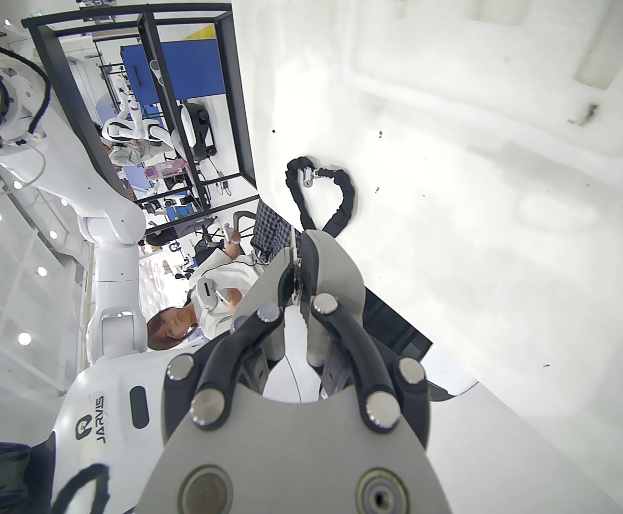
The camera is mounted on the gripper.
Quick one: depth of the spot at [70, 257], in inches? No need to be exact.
171 inches
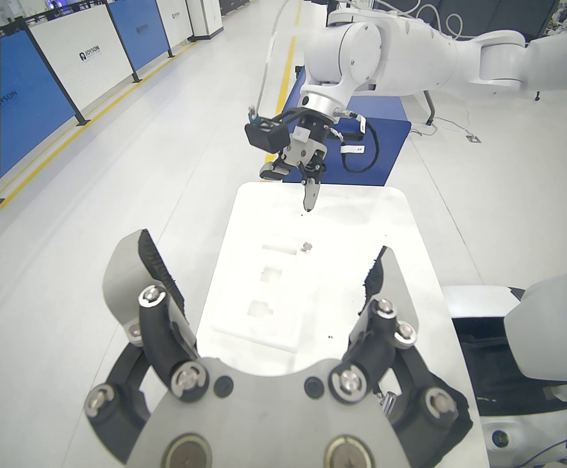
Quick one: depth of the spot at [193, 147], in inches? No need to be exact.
81 inches
